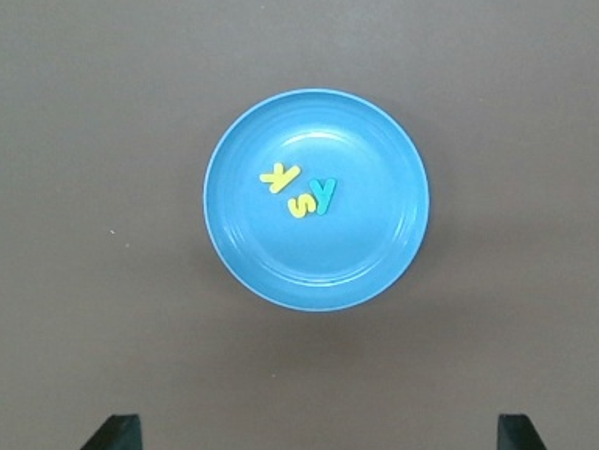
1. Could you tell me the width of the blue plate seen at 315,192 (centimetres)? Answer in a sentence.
The estimated width of the blue plate seen at 315,192 is 19.6 centimetres.
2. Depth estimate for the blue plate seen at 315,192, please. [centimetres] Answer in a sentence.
The camera is separated from the blue plate seen at 315,192 by 54.5 centimetres.
